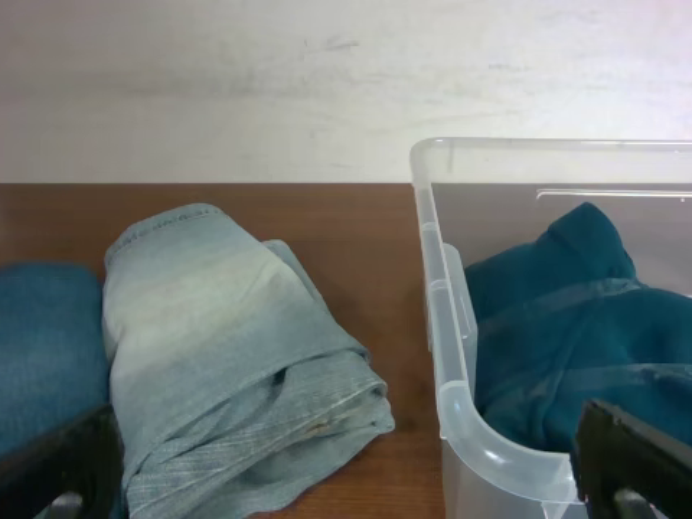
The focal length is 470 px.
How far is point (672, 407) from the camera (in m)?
0.22
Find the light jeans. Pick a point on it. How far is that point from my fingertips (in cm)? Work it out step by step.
Where the fingertips would meet: pixel (347, 426), depth ~ 9.5 cm
Light jeans: pixel (250, 389), depth ~ 26.0 cm
Ahead = object depth - fingertip depth = 26.0 - 9.5 = 16.5 cm
Right of the fingertips ~ -5.6 cm
Down from the fingertips ~ 3.8 cm
Distance = sqrt(ahead**2 + right**2 + down**2) = sqrt(16.5**2 + (-5.6)**2 + 3.8**2) = 17.8 cm
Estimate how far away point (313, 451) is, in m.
0.26
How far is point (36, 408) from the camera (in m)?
0.24
